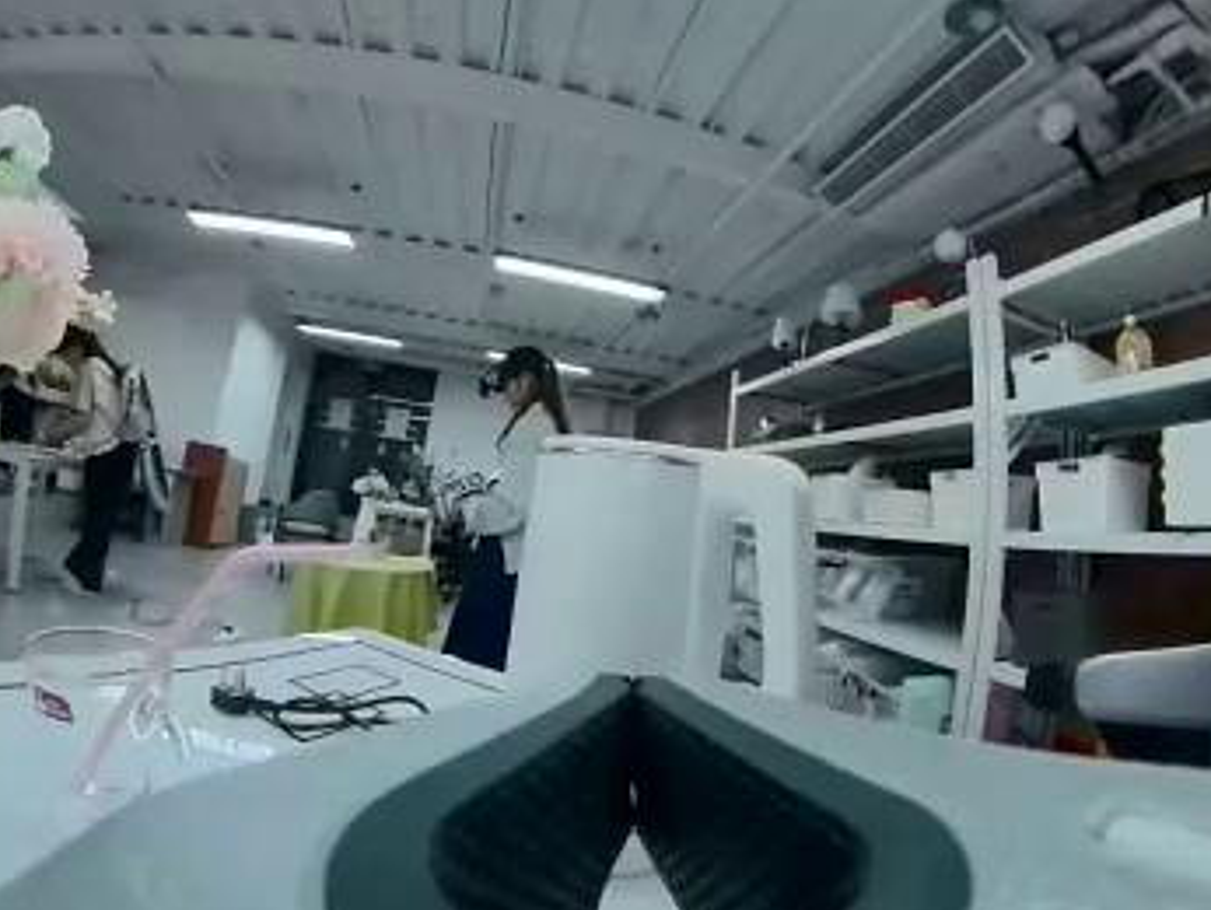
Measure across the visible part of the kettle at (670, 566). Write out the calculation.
Actual size: about 17.0 cm
Endpoints: (521, 557), (815, 575)
Size in the image = sqrt((815 - 521)^2 + (575 - 557)^2) = 295 px
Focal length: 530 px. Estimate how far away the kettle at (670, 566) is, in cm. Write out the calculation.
Distance = focal length * actual size / size in the image = 530 * 17.0 / 295 = 30.5 cm
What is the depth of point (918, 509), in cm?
202.3
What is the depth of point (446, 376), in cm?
490.5
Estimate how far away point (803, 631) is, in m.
0.260
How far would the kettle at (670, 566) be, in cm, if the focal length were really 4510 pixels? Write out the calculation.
Distance = focal length * actual size / size in the image = 4510 * 17.0 / 295 = 259.9 cm
